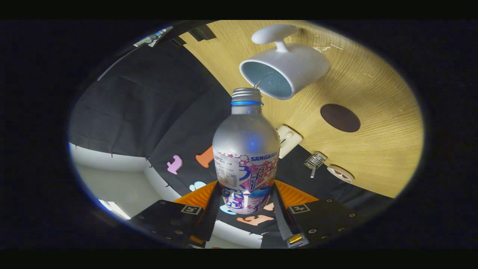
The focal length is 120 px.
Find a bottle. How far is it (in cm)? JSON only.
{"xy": [246, 142], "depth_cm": 9.1}
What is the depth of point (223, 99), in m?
0.848
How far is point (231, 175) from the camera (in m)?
0.103
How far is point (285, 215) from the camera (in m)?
0.070
